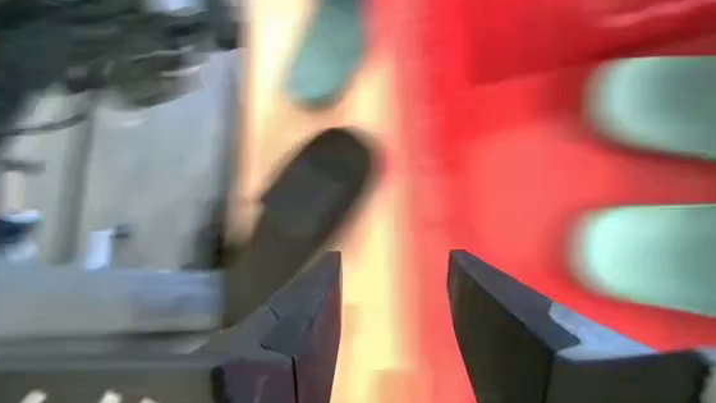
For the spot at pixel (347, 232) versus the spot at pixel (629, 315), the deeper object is the spot at pixel (347, 232).
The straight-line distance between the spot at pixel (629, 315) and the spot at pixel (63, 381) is 41.0 centimeters.
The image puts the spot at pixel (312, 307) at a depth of 7.3 centimeters.
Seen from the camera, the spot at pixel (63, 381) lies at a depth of 3.5 centimeters.
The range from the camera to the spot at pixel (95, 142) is 174.8 centimeters.
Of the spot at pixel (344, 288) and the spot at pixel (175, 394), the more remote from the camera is the spot at pixel (344, 288).
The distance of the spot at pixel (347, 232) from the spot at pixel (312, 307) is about 38.6 centimeters.
